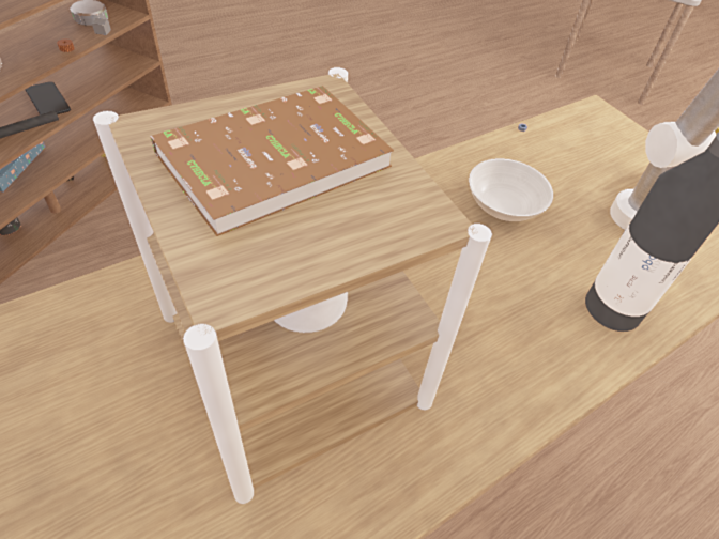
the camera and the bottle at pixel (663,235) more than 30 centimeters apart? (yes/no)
yes
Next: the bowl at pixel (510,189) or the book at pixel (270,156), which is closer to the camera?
book
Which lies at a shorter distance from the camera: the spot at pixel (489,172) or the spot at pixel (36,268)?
spot at pixel (489,172)
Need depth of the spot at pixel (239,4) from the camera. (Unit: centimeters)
261.8
